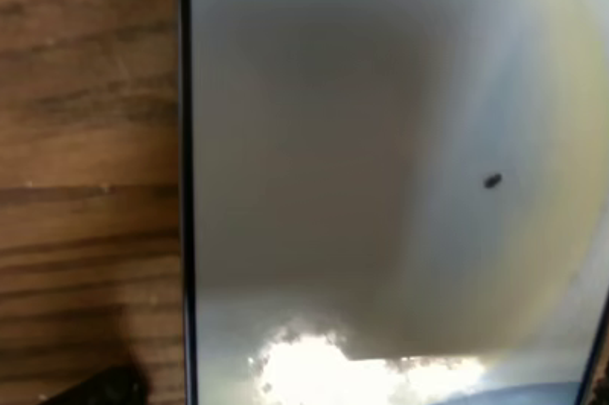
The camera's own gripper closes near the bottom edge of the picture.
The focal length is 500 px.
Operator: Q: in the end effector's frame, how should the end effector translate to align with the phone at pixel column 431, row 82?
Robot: 0.010 metres right / 0.057 metres up.
